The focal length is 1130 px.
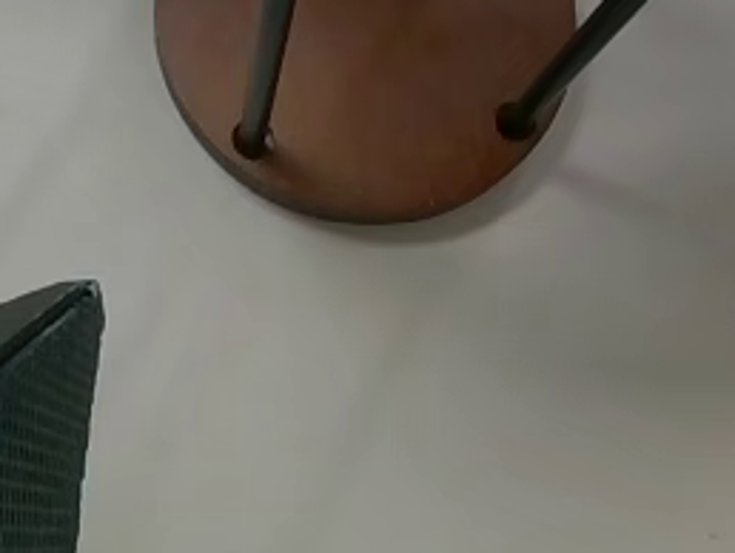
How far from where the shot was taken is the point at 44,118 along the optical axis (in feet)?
0.830

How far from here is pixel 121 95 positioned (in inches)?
10.13

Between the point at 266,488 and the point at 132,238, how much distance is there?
6.3 centimetres

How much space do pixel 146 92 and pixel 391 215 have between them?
0.210 ft

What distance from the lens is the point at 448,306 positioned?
0.861 feet

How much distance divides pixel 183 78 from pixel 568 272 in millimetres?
101

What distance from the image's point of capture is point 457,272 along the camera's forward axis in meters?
0.264

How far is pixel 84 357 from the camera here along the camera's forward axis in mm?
100

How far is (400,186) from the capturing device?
0.256 metres

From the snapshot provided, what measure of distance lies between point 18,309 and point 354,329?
16.5 cm

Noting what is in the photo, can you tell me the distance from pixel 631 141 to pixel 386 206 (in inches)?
2.67

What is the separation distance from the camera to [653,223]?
277 mm

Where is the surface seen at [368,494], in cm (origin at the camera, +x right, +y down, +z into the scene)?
(0.0, 4.7, 25.1)

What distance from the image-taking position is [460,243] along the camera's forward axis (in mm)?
266

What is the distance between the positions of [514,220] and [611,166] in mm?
29

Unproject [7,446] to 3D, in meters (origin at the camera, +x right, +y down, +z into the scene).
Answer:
(-0.025, 0.012, 0.077)

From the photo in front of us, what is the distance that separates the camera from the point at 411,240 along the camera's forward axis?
0.263 meters

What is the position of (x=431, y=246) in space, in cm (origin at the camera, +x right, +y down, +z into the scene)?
(1.5, -0.7, 26.4)
